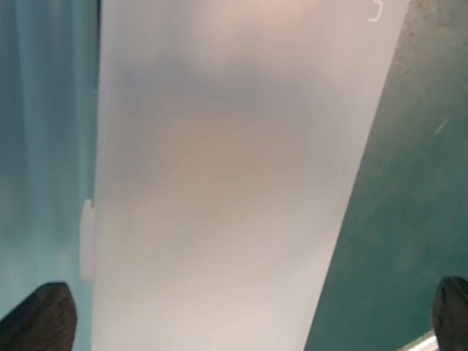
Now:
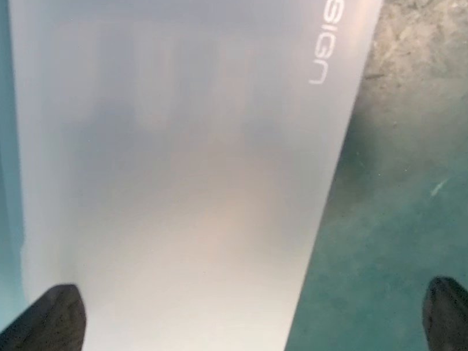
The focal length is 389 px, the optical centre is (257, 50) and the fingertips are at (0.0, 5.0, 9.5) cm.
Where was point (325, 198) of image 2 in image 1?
[364, 145]
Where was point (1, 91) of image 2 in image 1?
[75, 42]
